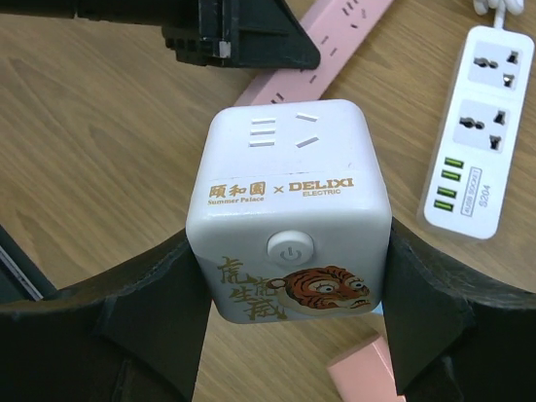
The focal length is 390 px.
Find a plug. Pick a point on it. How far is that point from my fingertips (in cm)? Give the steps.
Where the fingertips would meet: at (297, 221), depth ≈ 14.9 cm
Plug: at (466, 183), depth ≈ 25.8 cm
Forward = object depth - fingertip depth = 25.8 - 14.9 = 10.9 cm
Right of the fingertips ≈ 10.9 cm
Down from the fingertips ≈ -1.1 cm
Distance = √(forward² + right² + down²) = √(10.9² + 10.9² + (-1.1)²) = 15.5 cm
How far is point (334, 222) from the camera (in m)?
0.100
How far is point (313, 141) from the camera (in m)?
0.119
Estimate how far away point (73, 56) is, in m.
0.355
